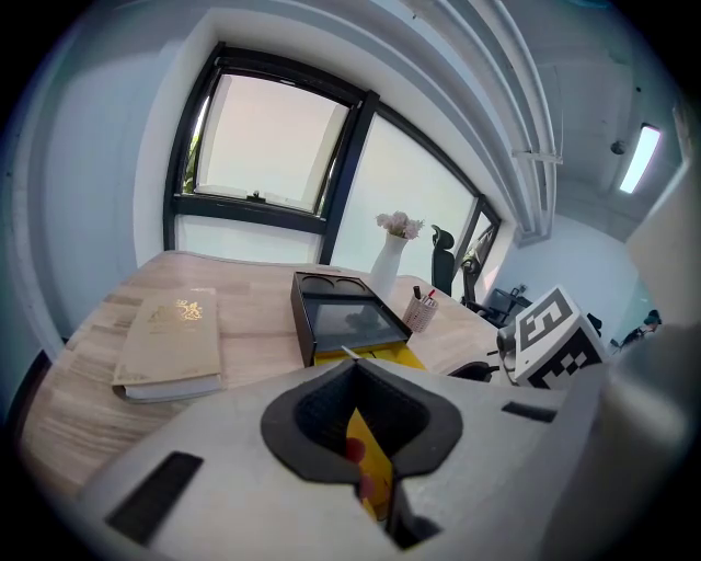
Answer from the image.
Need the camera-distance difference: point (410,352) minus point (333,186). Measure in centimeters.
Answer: -58.5 centimetres
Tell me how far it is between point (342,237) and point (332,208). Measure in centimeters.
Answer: 24.0 centimetres
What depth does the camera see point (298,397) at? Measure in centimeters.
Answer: 6.1 centimetres
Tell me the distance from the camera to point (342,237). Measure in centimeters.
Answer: 112.4 centimetres
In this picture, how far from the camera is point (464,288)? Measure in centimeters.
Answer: 136.2 centimetres
